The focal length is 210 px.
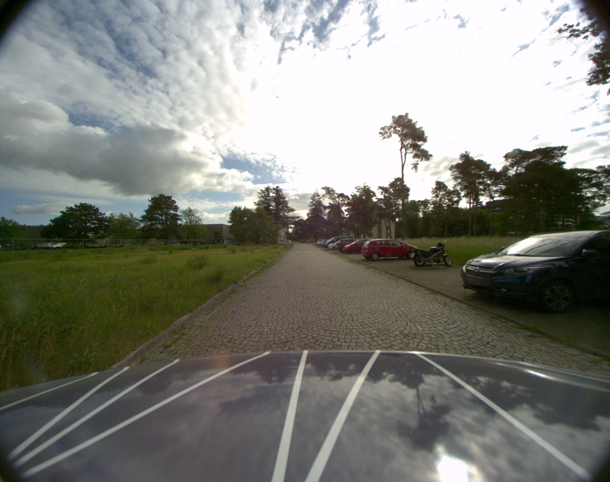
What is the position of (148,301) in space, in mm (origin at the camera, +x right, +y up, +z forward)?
(-3649, -1347, 4948)

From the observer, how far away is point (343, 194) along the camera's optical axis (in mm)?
58537

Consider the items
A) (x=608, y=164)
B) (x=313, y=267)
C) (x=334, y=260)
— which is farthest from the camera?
(x=608, y=164)

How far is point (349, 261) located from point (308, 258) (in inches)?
150

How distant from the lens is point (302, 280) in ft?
28.0

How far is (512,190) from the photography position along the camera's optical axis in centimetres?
4602

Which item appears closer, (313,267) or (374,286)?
(374,286)

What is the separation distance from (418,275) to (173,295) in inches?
361

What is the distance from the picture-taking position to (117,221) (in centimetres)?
7590

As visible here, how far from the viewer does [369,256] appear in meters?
14.5

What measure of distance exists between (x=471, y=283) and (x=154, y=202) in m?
90.4

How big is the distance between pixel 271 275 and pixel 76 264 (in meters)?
15.2

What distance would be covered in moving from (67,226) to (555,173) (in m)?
129

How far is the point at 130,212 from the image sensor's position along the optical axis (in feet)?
253

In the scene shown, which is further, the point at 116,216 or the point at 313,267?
the point at 116,216

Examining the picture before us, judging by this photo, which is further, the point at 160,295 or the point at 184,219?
the point at 184,219

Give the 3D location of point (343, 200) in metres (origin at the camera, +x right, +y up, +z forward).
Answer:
(9.86, 11.36, 57.01)

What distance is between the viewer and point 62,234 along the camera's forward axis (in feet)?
237

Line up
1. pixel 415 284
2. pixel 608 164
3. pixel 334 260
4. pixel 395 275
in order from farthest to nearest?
pixel 608 164 → pixel 334 260 → pixel 395 275 → pixel 415 284

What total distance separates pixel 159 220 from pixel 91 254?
2043 inches

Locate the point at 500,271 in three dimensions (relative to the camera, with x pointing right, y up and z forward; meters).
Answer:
(4.19, -0.62, 4.63)

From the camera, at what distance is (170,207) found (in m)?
75.9

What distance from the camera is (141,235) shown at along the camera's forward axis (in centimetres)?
6889
